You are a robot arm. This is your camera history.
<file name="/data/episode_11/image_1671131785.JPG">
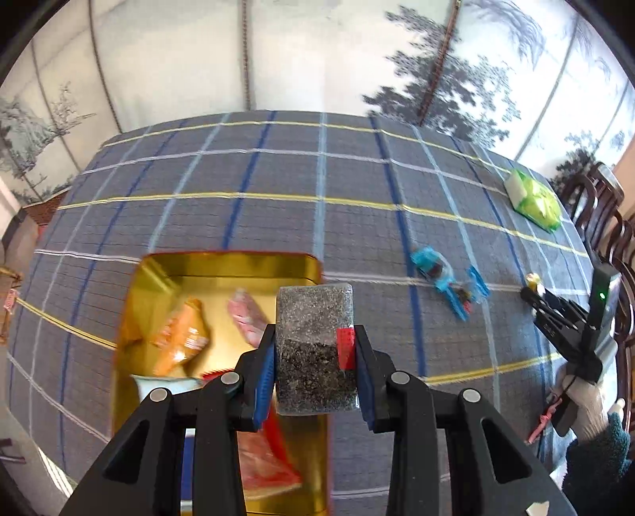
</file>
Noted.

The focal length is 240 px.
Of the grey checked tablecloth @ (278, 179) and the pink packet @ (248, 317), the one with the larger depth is the grey checked tablecloth.
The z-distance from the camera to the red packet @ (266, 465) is 13.2 centimeters.
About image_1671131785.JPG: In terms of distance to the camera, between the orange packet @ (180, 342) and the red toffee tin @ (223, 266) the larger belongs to the red toffee tin.
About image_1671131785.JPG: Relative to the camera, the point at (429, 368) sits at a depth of 20.9 centimeters.
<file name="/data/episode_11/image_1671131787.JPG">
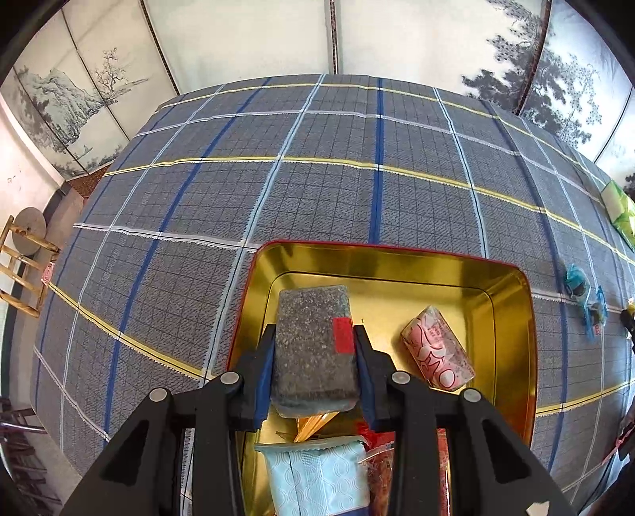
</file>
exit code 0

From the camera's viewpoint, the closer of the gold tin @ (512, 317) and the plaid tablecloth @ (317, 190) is the gold tin.
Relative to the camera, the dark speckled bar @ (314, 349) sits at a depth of 9.9 centimeters.
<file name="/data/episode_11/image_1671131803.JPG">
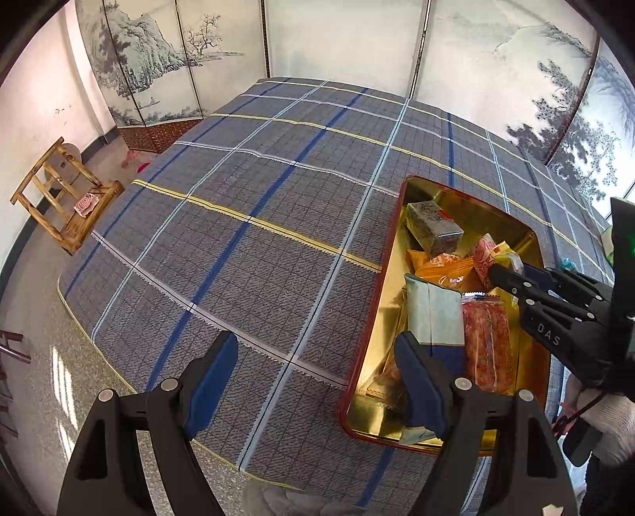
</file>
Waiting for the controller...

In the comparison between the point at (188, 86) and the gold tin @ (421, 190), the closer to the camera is the gold tin @ (421, 190).
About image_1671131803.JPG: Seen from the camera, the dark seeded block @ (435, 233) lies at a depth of 19.8 centimeters.
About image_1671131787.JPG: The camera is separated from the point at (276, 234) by 19.8 centimeters.
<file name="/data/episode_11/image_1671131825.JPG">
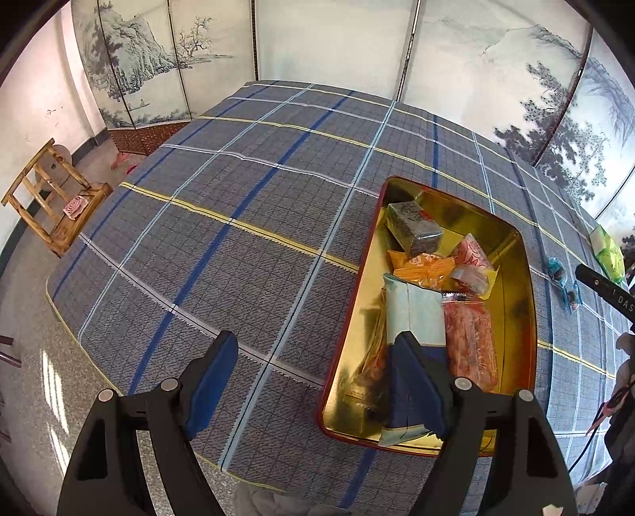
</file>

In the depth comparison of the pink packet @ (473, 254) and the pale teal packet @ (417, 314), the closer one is the pale teal packet.
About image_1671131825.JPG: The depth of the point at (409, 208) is 23.0 centimeters.
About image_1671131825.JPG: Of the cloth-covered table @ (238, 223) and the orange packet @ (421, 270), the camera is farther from the cloth-covered table.
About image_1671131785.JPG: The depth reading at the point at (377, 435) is 17.7 centimeters.
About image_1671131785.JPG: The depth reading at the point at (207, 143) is 36.7 centimeters.
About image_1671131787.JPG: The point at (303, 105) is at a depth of 29.3 centimeters.
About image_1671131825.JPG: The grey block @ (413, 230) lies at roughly 20.5 centimeters from the camera.
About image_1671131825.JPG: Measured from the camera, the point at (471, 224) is 23.8 centimeters away.
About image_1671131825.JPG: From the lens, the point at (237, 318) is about 19.9 centimeters away.
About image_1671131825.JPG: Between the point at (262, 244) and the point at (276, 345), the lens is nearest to the point at (276, 345).
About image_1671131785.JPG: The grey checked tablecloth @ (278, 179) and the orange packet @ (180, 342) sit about 24.5 centimeters from each other.
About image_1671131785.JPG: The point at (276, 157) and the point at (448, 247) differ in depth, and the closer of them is the point at (448, 247).
